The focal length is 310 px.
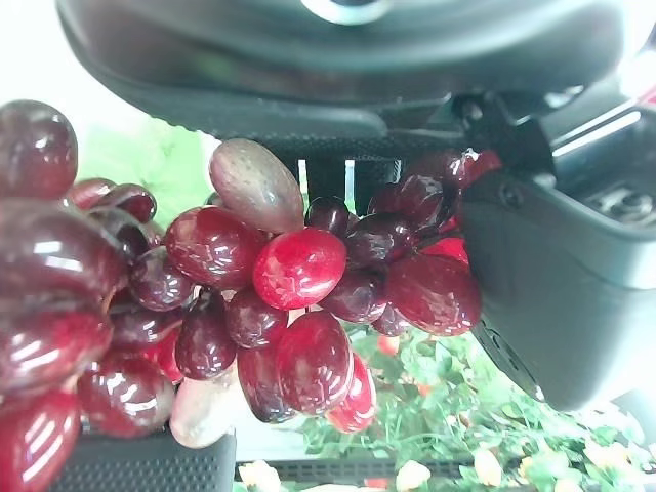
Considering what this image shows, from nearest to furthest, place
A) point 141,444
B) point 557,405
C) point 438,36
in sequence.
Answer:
point 438,36
point 557,405
point 141,444

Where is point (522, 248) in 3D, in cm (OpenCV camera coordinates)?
(2.9, -0.1, 5.0)

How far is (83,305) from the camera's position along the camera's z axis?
62 millimetres

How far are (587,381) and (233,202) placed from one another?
0.074 metres

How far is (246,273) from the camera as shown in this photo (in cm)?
7.2

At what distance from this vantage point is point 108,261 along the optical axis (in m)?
0.066

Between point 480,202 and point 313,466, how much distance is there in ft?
1.805

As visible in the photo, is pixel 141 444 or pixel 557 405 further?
pixel 141 444

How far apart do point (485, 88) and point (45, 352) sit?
0.279 ft

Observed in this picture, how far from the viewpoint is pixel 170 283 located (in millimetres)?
74

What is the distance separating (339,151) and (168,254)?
0.046 meters

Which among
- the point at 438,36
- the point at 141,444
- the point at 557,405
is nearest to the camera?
the point at 438,36

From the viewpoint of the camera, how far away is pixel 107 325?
6.7cm

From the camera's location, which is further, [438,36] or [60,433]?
[60,433]

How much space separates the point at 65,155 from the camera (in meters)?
0.063

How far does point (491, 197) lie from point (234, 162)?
51 millimetres

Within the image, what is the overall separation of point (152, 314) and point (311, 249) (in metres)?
0.048

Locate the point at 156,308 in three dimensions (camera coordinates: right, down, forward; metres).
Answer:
(-0.046, 0.013, 0.077)

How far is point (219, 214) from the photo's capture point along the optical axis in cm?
7.0

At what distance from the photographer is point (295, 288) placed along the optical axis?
67 millimetres

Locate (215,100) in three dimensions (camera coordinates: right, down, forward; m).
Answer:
(-0.019, -0.024, 0.047)

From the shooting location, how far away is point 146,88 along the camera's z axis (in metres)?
0.045

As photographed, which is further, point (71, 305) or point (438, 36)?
point (71, 305)
